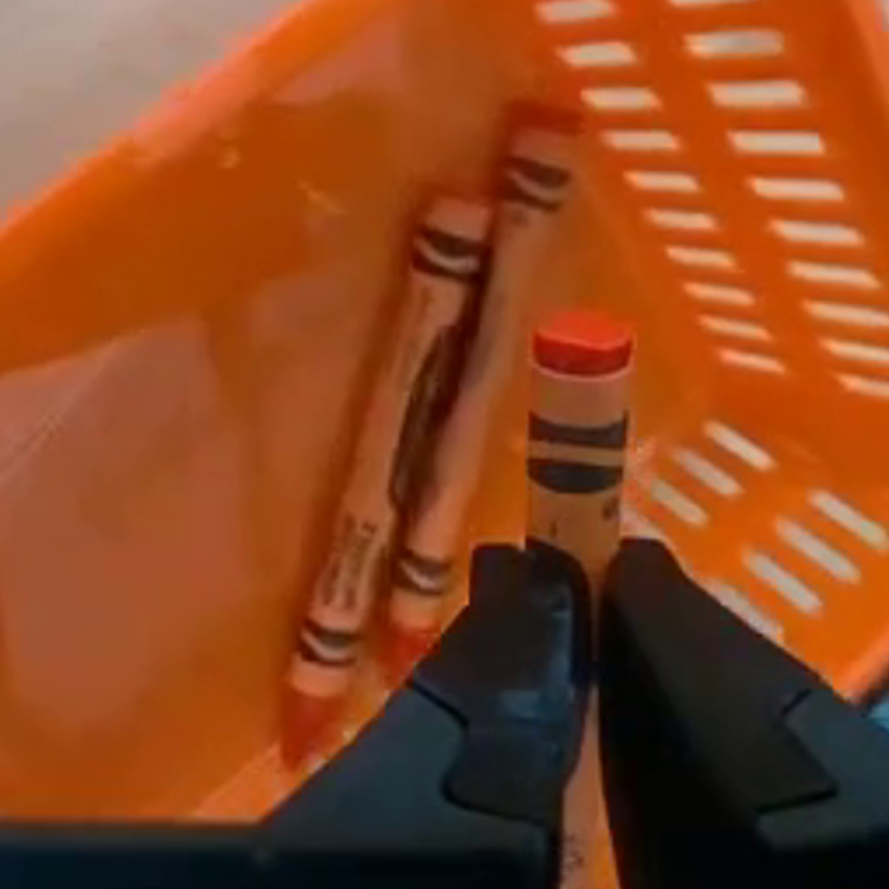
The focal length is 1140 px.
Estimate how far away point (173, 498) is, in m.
0.17
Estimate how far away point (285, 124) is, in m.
0.15
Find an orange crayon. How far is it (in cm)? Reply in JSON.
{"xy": [456, 222], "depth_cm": 16.1}
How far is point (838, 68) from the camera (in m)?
0.12
